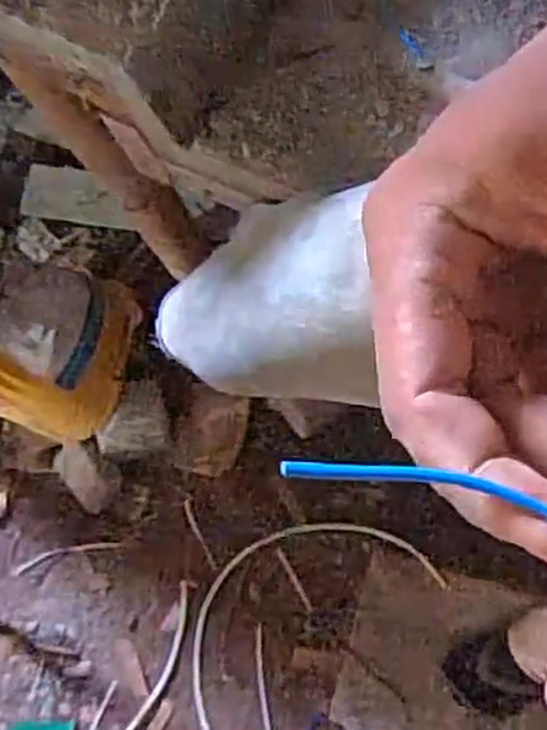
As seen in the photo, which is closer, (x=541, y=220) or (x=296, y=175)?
(x=541, y=220)

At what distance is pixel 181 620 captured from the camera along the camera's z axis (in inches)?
53.31

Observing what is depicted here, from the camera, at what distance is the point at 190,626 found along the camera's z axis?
1.35 meters

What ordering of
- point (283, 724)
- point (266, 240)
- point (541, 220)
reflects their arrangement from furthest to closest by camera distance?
point (283, 724)
point (266, 240)
point (541, 220)

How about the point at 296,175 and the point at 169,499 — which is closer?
the point at 296,175

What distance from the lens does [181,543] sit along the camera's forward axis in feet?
4.51

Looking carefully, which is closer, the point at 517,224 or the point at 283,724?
the point at 517,224

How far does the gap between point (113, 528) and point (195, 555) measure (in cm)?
14.0

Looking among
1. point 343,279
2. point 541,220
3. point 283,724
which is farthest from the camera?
point 283,724

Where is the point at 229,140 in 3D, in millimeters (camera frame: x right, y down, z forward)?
(-32, -170, 617)

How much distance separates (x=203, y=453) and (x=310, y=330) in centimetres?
85.9

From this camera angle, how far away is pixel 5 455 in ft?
4.64

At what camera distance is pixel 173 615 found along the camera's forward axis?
1.36 metres

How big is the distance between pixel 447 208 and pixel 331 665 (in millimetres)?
1250

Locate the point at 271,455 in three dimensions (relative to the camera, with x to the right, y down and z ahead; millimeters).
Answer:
(2, 139, 1358)

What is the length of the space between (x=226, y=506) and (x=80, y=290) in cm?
41.0

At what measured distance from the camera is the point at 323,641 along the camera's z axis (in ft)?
4.39

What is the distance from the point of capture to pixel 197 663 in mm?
1342

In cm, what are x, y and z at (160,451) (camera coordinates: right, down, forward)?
(-17.1, 13.1, 138.4)

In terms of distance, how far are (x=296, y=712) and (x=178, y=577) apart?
0.889 ft

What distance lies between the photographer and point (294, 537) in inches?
53.17

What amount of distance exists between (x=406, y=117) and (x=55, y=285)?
2.380 ft

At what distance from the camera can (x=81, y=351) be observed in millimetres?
1252
